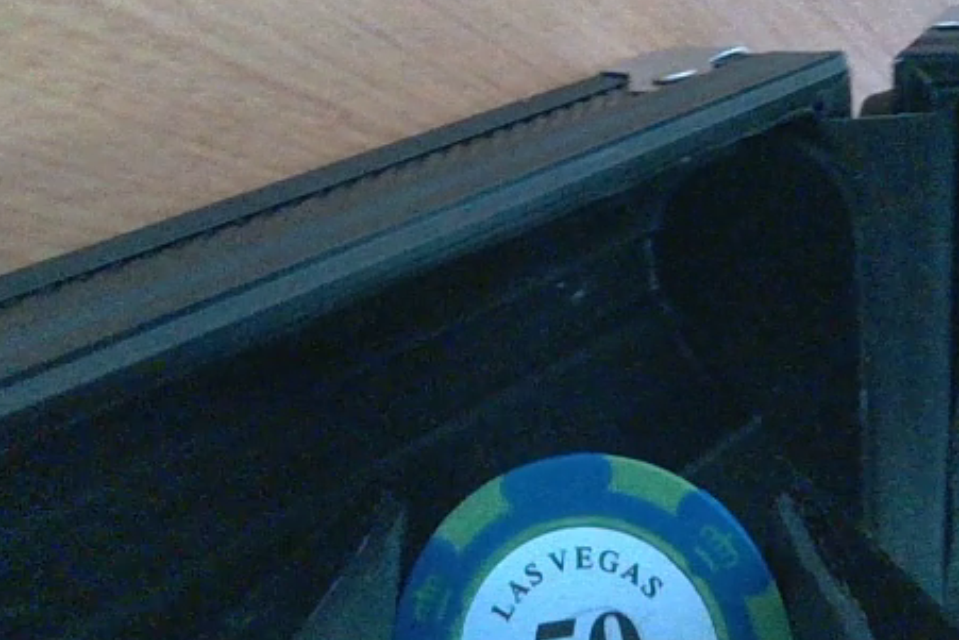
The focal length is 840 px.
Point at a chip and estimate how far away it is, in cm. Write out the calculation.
Position in the image: (590, 604)
Opposite edges: (400, 600), (781, 600)
Apparent size = 781 - 400 = 381 px
Real size ≈ 3.6 cm
Distance from the camera = focal length · real size / apparent size = 840 · 3.6 / 381 = 7.9 cm
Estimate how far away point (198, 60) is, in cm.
8.9
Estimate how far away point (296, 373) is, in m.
0.10
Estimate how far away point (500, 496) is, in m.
0.08
